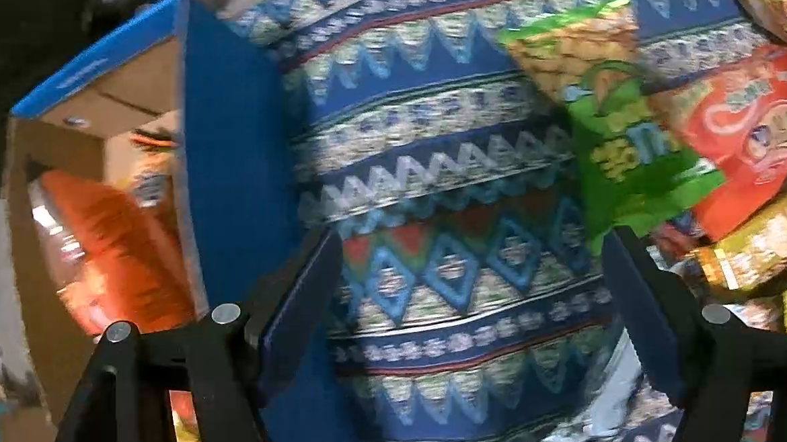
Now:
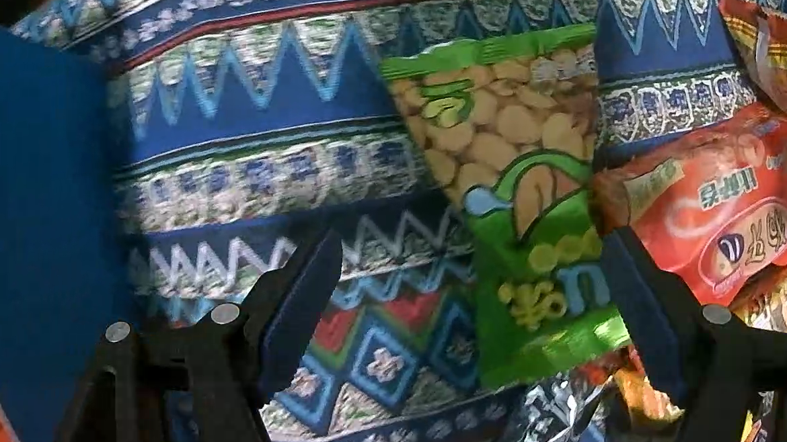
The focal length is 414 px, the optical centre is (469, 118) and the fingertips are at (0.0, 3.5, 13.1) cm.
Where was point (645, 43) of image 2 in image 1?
[671, 10]
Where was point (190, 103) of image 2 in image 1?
[367, 72]
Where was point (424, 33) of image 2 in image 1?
[521, 18]
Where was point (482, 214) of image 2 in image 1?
[574, 100]
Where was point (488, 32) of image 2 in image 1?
[562, 13]
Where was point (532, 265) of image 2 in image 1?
[610, 127]
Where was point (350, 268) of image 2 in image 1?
[489, 172]
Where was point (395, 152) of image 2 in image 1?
[514, 93]
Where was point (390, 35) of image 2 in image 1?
[499, 21]
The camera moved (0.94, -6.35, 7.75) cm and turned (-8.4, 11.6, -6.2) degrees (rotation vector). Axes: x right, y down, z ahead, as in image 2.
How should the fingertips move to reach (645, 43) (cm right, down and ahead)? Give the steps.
Match in image 1: (671, 10)
Lens distortion: too large to triangulate
Estimated depth ≈ 18.6 cm
Right of the camera ≈ 8.5 cm
Down from the camera ≈ -3.7 cm
From the fingertips = (right, down, depth) − fingertips = (8.5, -3.7, 18.6) − (0.0, 3.5, 13.1) = (8.5, -7.2, 5.5) cm
Between the fingers? no
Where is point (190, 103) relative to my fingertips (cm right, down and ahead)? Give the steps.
Match in image 1: (367, 72)
Lens distortion: noticeable, but triangulation still works here
With the camera's turn undone = (367, 72) rotated by (8.4, -11.6, 6.2) degrees = (277, -14)
Shift in y = -14 − 103 = -117 px
Pixels from centre = -14 − 118 = -132 px
Depth = (focal length × move down − pixels from centre × move ahead) ÷ shift = (414 × (-6.35) − (-132) × 7.75) ÷ (-117) = (-2628.9 − (-1023)) ÷ (-117) = -1605.9 ÷ (-117) = 13.7 cm
Right of the camera ≈ -11.1 cm
Down from the camera ≈ -0.6 cm
From the fingertips = (right, down, depth) − fingertips = (-11.1, -0.6, 13.7) − (0.0, 3.5, 13.1) = (-11.1, -4.1, 0.6) cm
Between the fingers? no
